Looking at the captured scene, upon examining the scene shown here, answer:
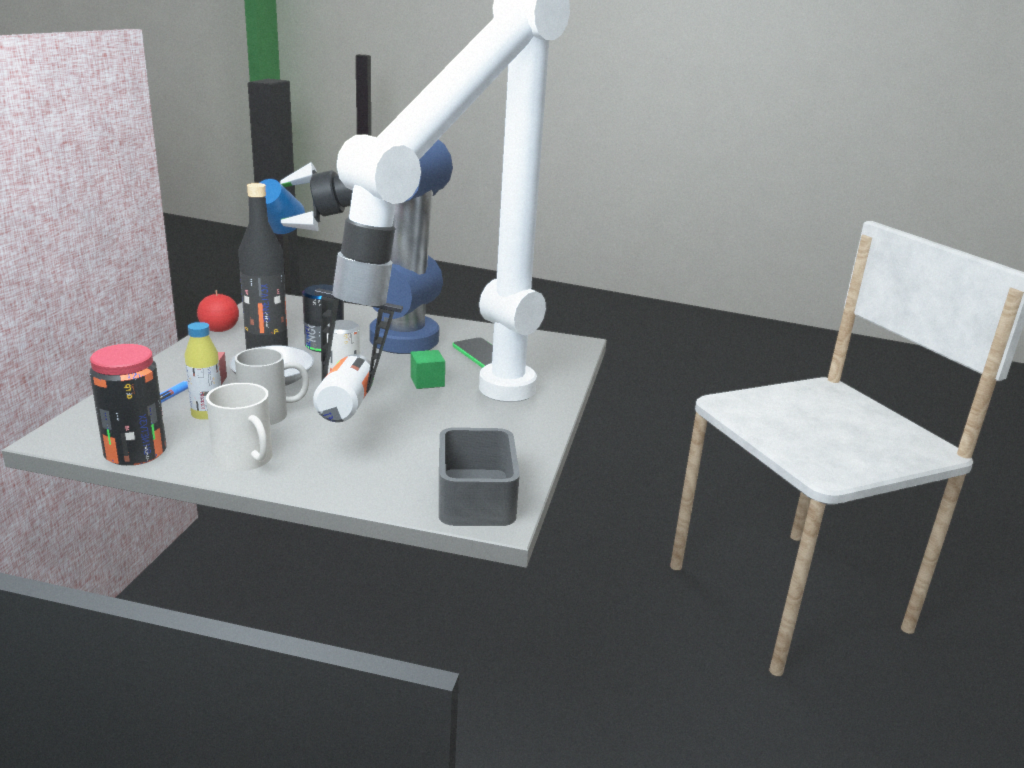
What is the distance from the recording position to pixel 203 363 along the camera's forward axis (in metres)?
1.287

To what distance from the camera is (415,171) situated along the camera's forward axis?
111.2cm

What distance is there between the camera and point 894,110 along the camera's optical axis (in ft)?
10.964

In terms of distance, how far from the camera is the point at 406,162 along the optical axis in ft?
3.599

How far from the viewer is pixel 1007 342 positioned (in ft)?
5.402

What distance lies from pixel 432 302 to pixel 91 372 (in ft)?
8.688

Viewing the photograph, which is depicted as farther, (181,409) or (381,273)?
(181,409)

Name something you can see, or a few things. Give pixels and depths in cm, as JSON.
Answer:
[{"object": "mug", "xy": [239, 426], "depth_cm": 116.7}, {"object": "block", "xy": [427, 369], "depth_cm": 145.7}]

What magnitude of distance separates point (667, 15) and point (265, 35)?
1901 mm

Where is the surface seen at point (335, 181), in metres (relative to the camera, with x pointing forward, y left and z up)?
(1.628, 0.336, 0.386)

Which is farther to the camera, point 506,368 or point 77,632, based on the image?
point 506,368

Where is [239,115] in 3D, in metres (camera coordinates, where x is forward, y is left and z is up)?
(4.431, 1.413, 1.392)

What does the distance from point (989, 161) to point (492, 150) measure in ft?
6.793

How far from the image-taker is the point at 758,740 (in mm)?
1642

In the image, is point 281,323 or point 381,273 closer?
point 381,273

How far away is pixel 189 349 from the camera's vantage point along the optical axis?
1.284m

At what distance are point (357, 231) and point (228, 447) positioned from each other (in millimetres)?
349

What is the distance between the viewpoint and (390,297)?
5.137 feet
